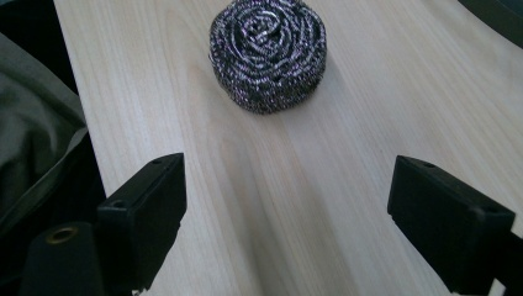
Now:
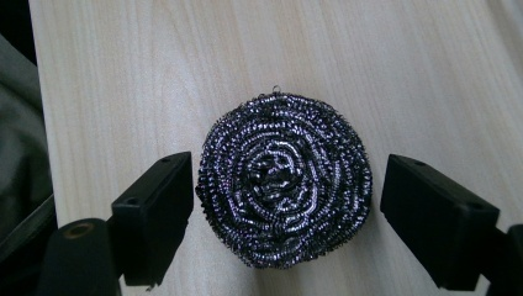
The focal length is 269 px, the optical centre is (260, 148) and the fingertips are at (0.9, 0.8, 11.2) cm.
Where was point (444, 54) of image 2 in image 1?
out of view
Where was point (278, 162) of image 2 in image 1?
[263, 21]
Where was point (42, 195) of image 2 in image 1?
[46, 167]
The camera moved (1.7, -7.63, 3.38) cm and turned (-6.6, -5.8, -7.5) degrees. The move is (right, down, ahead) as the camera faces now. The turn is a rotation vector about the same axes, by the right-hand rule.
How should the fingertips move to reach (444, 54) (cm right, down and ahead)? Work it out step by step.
Match in image 1: out of view, so can't triangulate
Depth by eye ≈ 11.9 cm
Right of the camera ≈ 8.3 cm
Down from the camera ≈ -4.2 cm
Offset = (right, down, depth) − fingertips = (8.3, -4.2, 11.9) − (0.9, 0.8, 11.2) = (7.4, -5.0, 0.7) cm
Between the fingers? no
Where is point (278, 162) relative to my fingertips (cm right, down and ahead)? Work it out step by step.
Match in image 1: (263, 21)
Lens distortion: small
With the camera's turn undone = (263, 21) rotated by (6.6, 5.8, 7.5) degrees = (311, -17)
Parallax in y = -17 − 162 = -179 px
Pixels from centre = -17 − 148 = -165 px
Depth = (focal length × move down − pixels from centre × move ahead) ÷ parallax = (269 × (-7.63) − (-165) × 3.38) ÷ (-179) = (-2052.47 − (-557.7)) ÷ (-179) = -1494.77 ÷ (-179) = 8.4 cm
Right of the camera = (x − centre x) × depth ÷ focal length = (278 − 260) × 8.4 ÷ 269 = 0.6 cm
Down from the camera = (y − centre y) × depth ÷ focal length = (162 − 148) × 8.4 ÷ 269 = 0.4 cm
Offset = (right, down, depth) − fingertips = (0.6, 0.4, 8.4) − (0.9, 0.8, 11.2) = (-0.3, -0.4, -2.8) cm
Between the fingers? maybe
